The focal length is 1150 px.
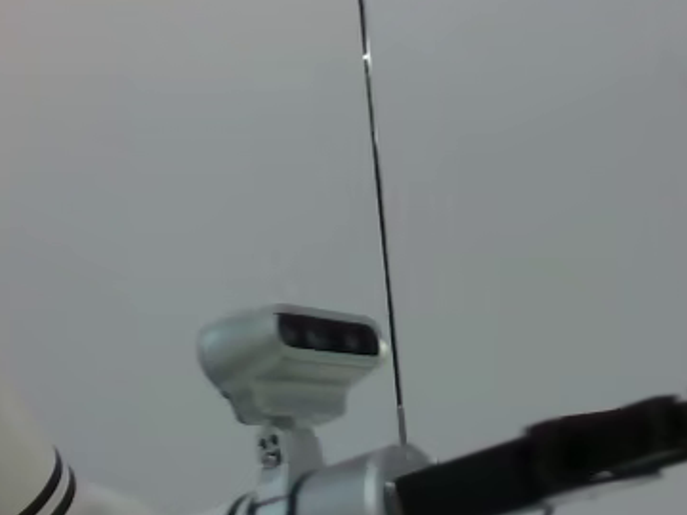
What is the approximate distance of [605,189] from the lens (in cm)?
84.2

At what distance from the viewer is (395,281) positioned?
83.2 cm

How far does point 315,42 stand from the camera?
0.843 m

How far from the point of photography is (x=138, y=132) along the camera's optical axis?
0.833 metres

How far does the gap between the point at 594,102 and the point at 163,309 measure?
1.141 ft

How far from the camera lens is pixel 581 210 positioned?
2.757ft

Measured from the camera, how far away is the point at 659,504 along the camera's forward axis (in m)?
0.825

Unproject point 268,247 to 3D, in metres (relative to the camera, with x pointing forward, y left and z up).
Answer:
(0.830, 0.054, 0.007)

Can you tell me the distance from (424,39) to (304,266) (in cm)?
18.8

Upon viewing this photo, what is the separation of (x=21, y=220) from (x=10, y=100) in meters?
0.085

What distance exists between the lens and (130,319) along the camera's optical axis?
821 mm

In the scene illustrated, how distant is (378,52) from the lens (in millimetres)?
846

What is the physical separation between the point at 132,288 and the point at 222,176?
4.02 inches

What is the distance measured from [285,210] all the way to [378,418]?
164 millimetres

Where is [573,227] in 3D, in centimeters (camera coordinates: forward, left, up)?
(83.9, -16.8, 2.2)

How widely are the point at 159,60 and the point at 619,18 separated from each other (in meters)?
0.337

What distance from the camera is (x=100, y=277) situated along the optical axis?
82.3 cm

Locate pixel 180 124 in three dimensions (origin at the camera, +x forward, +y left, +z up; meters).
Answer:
(0.835, 0.116, 0.095)
